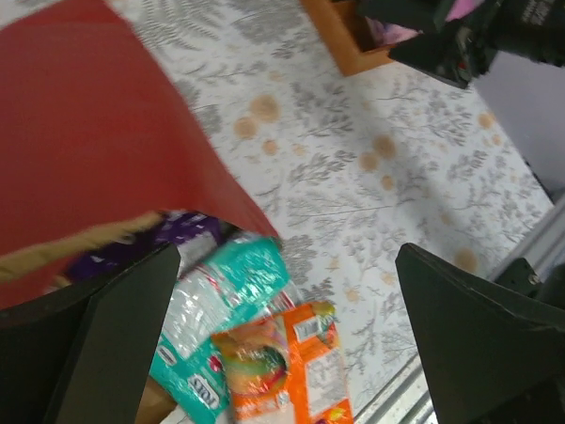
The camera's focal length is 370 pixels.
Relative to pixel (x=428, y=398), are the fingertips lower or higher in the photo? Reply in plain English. The fingertips are higher in the photo.
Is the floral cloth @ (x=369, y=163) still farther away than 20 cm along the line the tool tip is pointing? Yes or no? Yes.
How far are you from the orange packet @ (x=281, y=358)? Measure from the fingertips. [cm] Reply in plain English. roughly 24.0 cm
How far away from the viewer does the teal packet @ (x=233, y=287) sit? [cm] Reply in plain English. Its depth is about 35.7 cm.
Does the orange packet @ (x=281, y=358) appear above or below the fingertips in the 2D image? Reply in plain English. The orange packet @ (x=281, y=358) appears below the fingertips in the 2D image.
